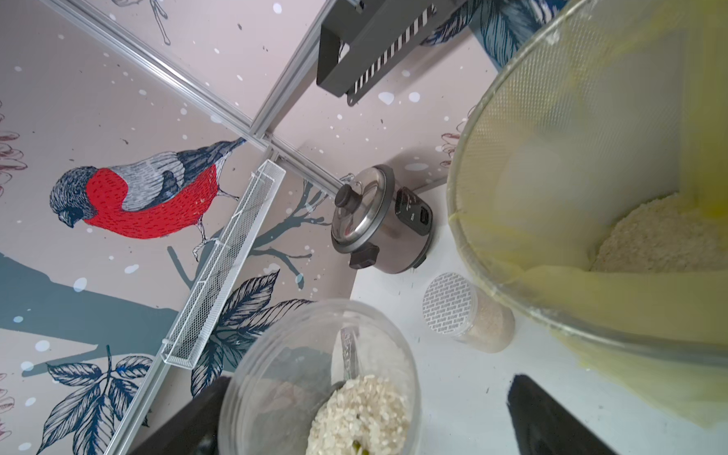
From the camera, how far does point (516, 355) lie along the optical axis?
39.9cm

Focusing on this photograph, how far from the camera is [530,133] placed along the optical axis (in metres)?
0.276

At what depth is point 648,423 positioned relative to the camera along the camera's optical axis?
27.5 cm

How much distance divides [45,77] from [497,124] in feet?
2.717

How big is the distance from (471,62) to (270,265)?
64.1 centimetres

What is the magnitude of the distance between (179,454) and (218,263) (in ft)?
2.141

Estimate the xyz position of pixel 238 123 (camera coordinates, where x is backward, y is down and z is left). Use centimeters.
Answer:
(-75.2, -25.9, 33.3)

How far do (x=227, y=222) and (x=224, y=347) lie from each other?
276 mm

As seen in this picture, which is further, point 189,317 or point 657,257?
point 189,317

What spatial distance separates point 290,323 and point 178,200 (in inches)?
27.33

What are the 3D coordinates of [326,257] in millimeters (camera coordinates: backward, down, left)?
(-869, 86, 115)

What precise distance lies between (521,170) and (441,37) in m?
0.319

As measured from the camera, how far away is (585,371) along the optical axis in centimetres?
33.2

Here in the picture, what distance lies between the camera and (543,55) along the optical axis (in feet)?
0.802

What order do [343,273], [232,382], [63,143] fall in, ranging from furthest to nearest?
[343,273] > [63,143] > [232,382]

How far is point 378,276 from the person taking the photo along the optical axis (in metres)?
0.742

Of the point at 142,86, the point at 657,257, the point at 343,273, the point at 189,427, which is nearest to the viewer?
the point at 189,427

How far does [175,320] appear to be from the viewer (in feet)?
1.979

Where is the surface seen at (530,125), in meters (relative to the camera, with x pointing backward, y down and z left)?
(-0.273, -0.095, -0.167)

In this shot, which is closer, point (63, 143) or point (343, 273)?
point (63, 143)

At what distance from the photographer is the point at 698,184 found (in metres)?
0.283

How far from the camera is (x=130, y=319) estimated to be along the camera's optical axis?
57.2 centimetres

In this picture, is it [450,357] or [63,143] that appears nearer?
[450,357]
